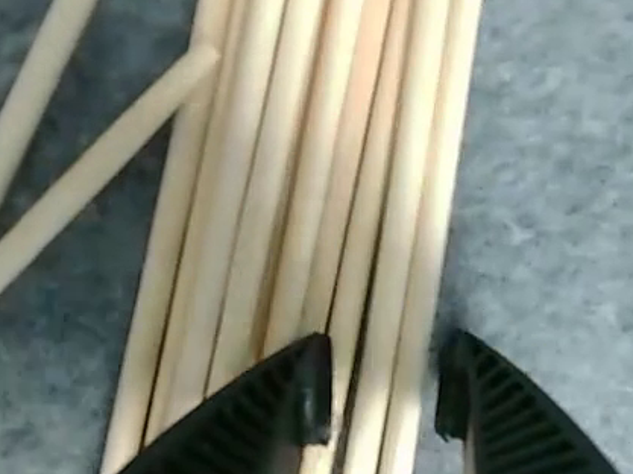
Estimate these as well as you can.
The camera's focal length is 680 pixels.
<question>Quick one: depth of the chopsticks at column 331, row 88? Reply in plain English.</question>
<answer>The picture puts the chopsticks at column 331, row 88 at a depth of 11.9 cm.</answer>
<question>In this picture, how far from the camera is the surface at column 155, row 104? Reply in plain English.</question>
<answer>From the viewpoint of this photo, the surface at column 155, row 104 is 11.9 cm away.</answer>
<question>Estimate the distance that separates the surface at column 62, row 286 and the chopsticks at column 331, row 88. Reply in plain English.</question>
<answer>Measured in 3D, the distance from the surface at column 62, row 286 to the chopsticks at column 331, row 88 is 5.9 cm.</answer>
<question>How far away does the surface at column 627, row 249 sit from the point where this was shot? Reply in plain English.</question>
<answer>The depth of the surface at column 627, row 249 is 12.2 cm.</answer>
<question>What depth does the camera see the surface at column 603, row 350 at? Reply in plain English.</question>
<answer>The scene depth at the surface at column 603, row 350 is 12.4 cm.</answer>
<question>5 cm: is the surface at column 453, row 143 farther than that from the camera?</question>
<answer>Yep</answer>
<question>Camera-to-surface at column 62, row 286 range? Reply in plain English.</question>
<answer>The camera sees the surface at column 62, row 286 at a depth of 12.7 cm.</answer>
